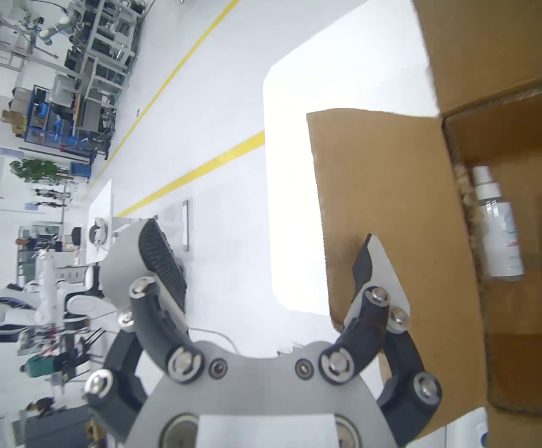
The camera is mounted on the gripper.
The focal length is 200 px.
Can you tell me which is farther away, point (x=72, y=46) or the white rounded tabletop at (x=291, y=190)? point (x=72, y=46)
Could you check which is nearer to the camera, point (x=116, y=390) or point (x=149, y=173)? point (x=116, y=390)
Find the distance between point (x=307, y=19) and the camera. 1152 millimeters
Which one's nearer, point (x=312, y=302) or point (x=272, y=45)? point (x=312, y=302)
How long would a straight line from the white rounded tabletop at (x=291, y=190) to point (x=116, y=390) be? 417 millimeters
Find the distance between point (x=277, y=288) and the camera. 449 millimeters
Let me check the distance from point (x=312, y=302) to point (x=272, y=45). 1652 millimeters
